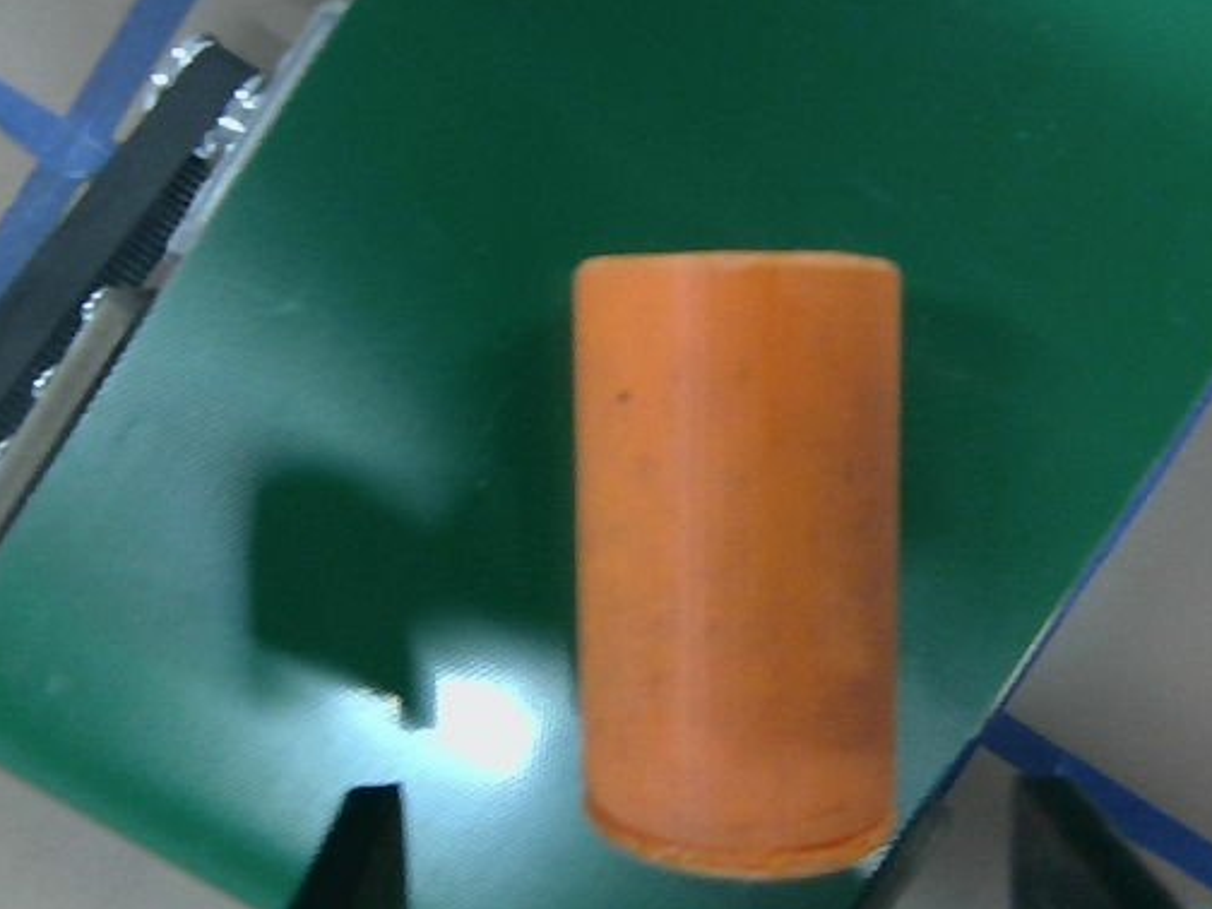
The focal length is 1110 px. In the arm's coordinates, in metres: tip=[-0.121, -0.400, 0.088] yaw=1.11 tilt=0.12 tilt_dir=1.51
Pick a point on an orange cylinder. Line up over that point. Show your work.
Orange cylinder: pixel (739, 376)
Where the gripper would land: (701, 817)
Error right in the image ≈ 0.003 m
Error up in the image ≈ 0.063 m
Image right, in the arm's axes = (cos(yaw), sin(yaw)) = (cos(1.11), sin(1.11)) = (0.445, 0.896)
Image up, in the arm's axes = (-sin(yaw), cos(yaw)) = (-0.896, 0.445)
Move = error right * image right + error up * image up = 0.003 * (0.445, 0.896) + 0.063 * (-0.896, 0.445) = (-0.055, 0.031) m
New position = tip + move = (-0.121, -0.400) + (-0.055, 0.031) = (-0.176, -0.369) m
Length of the move = sqrt((-0.055)^2 + 0.031^2) = 0.063 m
Lined up already (within 0.02 m)? 0.063 >= 0.02, so no
